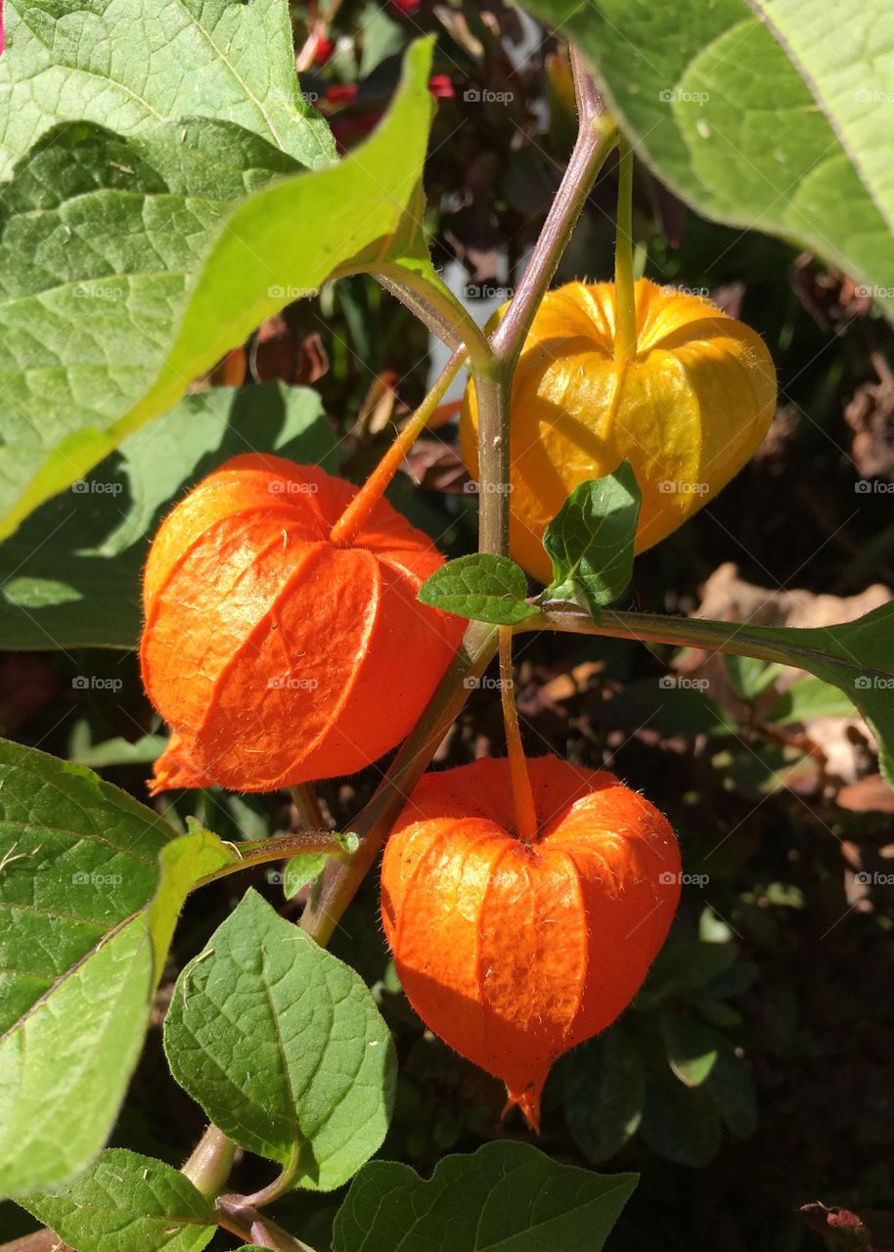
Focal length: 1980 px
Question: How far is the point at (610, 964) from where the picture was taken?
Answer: 0.283 m

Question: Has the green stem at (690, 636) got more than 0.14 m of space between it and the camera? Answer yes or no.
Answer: yes

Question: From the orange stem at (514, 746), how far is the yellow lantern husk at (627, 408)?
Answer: 0.053 m

